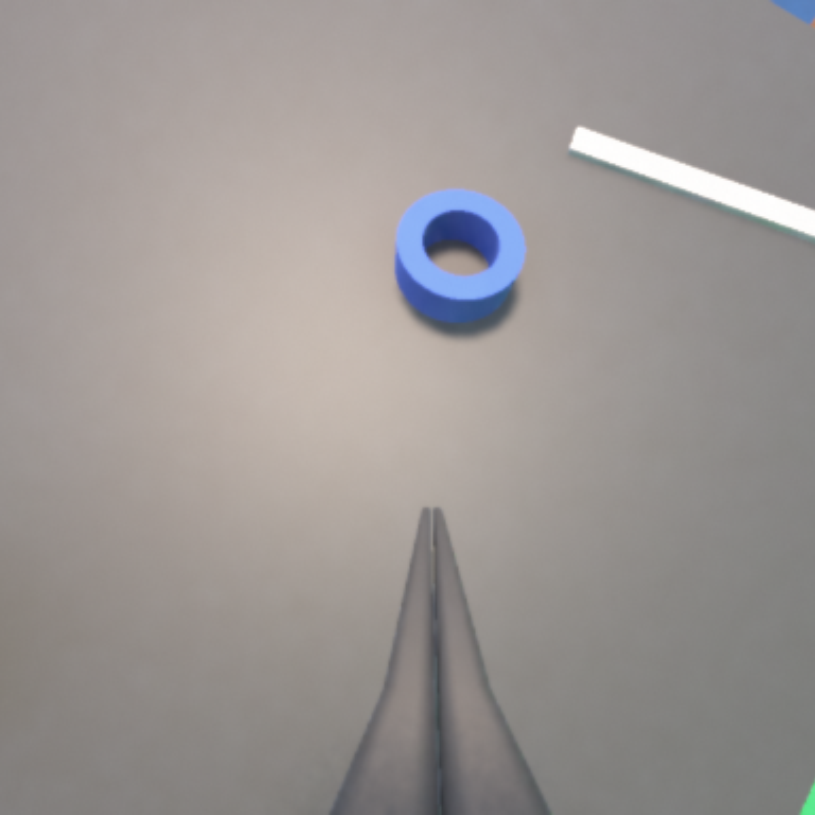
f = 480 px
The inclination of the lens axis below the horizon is 71 deg.
